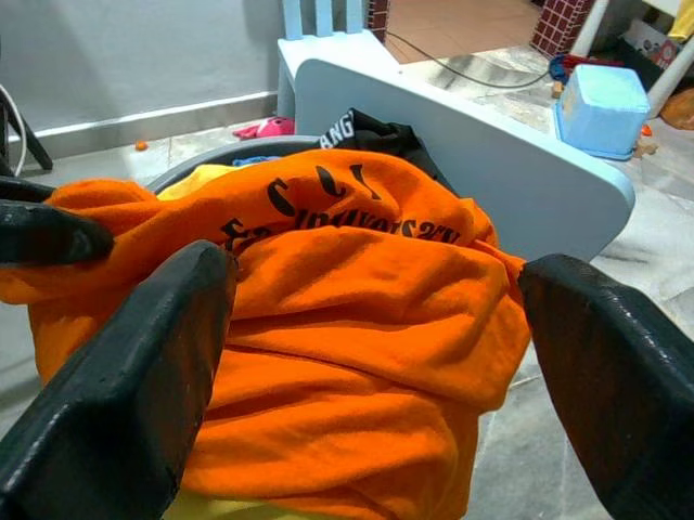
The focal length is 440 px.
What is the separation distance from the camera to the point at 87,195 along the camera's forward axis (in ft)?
0.788

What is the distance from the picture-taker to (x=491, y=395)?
0.270m

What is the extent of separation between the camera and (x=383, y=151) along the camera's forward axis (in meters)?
0.439

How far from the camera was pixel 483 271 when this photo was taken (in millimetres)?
267

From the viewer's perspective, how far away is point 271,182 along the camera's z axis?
23.4 centimetres

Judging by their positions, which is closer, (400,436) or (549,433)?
(400,436)

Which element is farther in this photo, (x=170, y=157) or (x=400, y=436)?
(x=170, y=157)

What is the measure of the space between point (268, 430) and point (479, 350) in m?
0.131

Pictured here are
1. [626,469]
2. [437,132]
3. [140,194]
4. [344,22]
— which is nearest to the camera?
[626,469]

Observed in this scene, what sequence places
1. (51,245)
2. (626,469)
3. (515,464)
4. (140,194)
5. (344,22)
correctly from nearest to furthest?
1. (626,469)
2. (51,245)
3. (140,194)
4. (515,464)
5. (344,22)

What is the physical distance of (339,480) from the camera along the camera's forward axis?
0.210 m

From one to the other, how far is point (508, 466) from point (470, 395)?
2.336ft

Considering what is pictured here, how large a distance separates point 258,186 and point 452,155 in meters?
0.268

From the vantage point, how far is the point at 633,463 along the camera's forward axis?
0.215 ft

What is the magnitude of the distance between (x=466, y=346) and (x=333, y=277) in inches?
3.46

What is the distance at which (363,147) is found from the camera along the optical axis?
0.441m

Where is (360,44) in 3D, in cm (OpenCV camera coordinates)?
(4.3, -61.8, 130.1)

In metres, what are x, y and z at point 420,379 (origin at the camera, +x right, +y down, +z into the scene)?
(0.040, 0.066, 0.237)

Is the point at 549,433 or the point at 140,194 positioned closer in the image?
the point at 140,194

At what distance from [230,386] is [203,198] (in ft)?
0.311

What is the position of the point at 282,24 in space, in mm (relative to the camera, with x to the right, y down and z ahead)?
(-188, -687, 1317)

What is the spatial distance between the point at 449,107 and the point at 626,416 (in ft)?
1.298

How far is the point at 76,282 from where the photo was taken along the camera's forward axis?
0.228m
